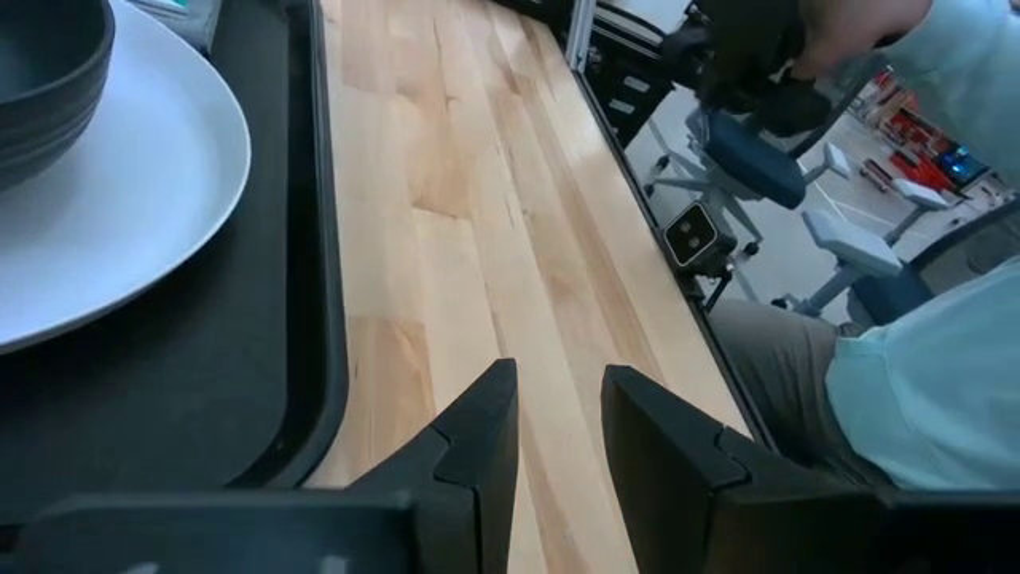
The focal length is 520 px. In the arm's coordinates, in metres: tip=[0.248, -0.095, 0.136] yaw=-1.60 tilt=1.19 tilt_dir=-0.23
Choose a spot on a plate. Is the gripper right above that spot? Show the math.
Plate: pixel (112, 217)
Where the gripper would land: (377, 570)
Offset right in the image ≈ -0.146 m
Offset up in the image ≈ 0.116 m
Image right, in the arm's axes = (cos(yaw), sin(yaw)) = (cos(-1.60), sin(-1.60)) = (-0.029, -1.000)
Image up, in the arm's axes = (-sin(yaw), cos(yaw)) = (1.000, -0.029)
Move = offset right · image right + offset up · image up = -0.146 · (-0.029, -1.000) + 0.116 · (1.000, -0.029) = (0.120, 0.143) m
New position = tip + move = (0.248, -0.095) + (0.120, 0.143) = (0.368, 0.048) m
Length of the move = √(0.120² + 0.143²) = 0.187 m
Lined up (within 0.02 m)? 0.187 ≥ 0.02, so no
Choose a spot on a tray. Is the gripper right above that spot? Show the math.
Tray: pixel (182, 397)
Where the gripper would land: (377, 570)
Offset right in the image ≈ -0.089 m
Offset up in the image ≈ 0.047 m
Image right, in the arm's axes = (cos(yaw), sin(yaw)) = (cos(-1.60), sin(-1.60)) = (-0.029, -1.000)
Image up, in the arm's axes = (-sin(yaw), cos(yaw)) = (1.000, -0.029)
Move = offset right · image right + offset up · image up = -0.089 · (-0.029, -1.000) + 0.047 · (1.000, -0.029) = (0.050, 0.088) m
New position = tip + move = (0.248, -0.095) + (0.050, 0.088) = (0.298, -0.007) m
Length of the move = √(0.050² + 0.088²) = 0.101 m
Lined up (within 0.02 m)? 0.101 ≥ 0.02, so no
